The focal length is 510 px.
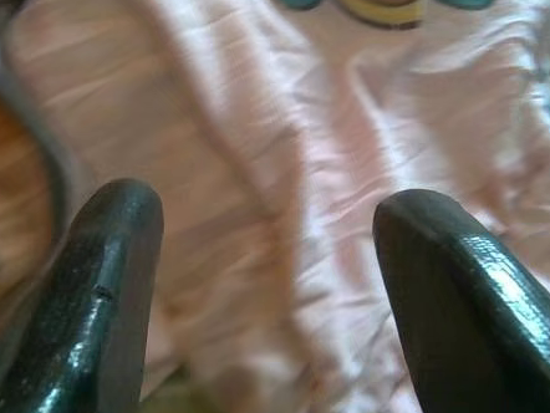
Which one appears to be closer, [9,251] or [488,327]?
[488,327]

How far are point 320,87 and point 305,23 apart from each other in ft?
0.149

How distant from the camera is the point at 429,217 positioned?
0.083 meters

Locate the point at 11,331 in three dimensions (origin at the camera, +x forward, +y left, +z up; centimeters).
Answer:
(5.8, 3.2, -1.5)

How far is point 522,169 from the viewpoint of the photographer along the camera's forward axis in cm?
25.1

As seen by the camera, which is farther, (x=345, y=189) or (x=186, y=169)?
(x=345, y=189)

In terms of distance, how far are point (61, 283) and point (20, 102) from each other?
0.400 ft

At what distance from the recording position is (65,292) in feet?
0.200

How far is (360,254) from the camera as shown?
21.0cm

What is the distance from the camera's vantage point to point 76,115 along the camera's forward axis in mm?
169

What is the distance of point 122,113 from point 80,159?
0.022m

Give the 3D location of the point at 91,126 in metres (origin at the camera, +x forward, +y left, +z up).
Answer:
(0.171, 0.065, 0.028)

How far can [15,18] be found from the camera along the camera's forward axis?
16.7 centimetres

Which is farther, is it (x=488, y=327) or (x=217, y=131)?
(x=217, y=131)

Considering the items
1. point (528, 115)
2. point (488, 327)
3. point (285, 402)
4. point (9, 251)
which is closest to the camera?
point (488, 327)

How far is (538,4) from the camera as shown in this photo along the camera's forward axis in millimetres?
283

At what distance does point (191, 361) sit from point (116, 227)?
0.121 metres

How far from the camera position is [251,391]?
0.180 m

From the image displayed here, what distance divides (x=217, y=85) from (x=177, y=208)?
48 mm

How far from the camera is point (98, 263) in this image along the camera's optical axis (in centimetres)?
6.6

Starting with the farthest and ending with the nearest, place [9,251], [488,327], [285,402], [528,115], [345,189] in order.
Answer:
[528,115] → [345,189] → [285,402] → [9,251] → [488,327]

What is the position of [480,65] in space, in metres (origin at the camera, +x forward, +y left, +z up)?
(0.269, -0.108, 0.075)

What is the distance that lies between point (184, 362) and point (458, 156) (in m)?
0.164
